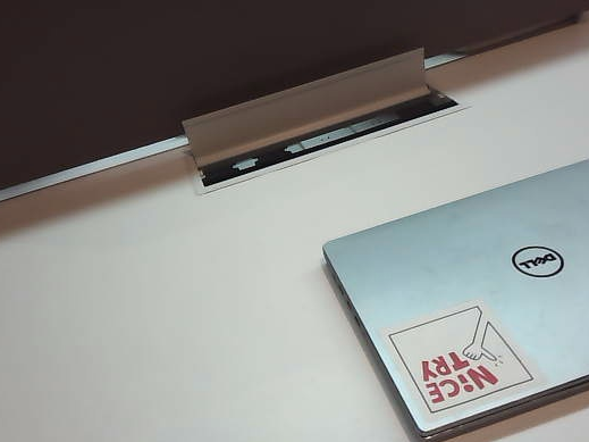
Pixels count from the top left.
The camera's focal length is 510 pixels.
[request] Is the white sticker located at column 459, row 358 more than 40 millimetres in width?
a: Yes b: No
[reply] a
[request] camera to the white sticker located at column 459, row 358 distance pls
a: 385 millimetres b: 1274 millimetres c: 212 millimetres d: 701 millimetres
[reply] a
